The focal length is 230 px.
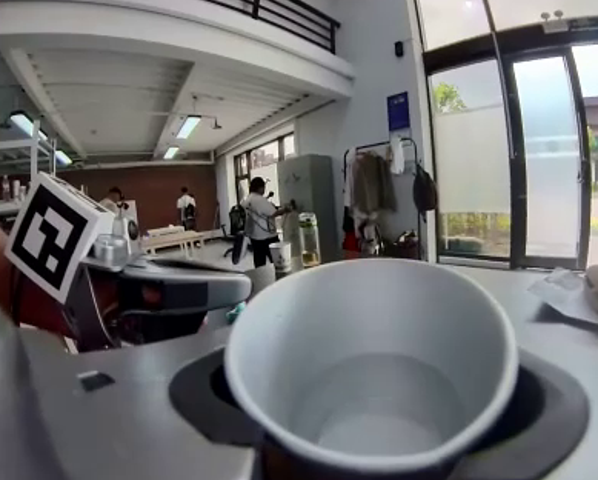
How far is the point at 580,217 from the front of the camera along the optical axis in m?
1.125

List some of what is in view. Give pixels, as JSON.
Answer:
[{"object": "white paper cup", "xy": [371, 354]}]

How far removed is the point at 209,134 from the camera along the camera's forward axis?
5524 millimetres

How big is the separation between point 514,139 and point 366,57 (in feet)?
7.098

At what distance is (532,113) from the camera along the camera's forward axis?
1276 mm

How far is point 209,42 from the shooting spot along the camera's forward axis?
1.721m

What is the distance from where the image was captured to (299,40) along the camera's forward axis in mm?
2123

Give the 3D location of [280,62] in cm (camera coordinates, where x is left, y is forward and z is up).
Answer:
(31.3, 214.4, 188.5)

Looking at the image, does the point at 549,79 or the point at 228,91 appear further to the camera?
the point at 228,91

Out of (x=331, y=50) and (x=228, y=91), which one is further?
(x=228, y=91)

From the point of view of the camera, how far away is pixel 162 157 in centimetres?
639.3

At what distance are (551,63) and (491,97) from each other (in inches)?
29.91

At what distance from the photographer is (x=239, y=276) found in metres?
0.211

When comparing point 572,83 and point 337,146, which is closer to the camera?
point 572,83

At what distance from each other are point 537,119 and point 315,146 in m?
3.079

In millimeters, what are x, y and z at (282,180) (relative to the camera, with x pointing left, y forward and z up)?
(301, 3819, 963)

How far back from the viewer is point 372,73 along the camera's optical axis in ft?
7.898

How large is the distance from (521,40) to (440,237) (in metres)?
2.491
